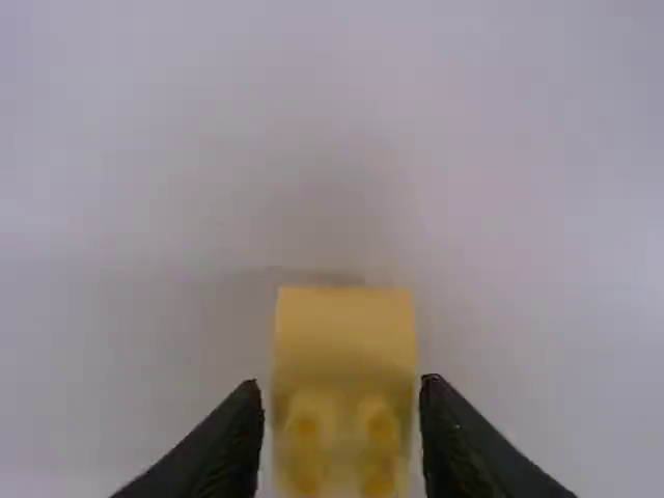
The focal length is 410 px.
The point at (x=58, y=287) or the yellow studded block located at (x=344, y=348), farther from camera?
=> the point at (x=58, y=287)
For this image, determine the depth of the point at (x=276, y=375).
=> 8.0 cm
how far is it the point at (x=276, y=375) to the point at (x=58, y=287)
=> 8.0 cm
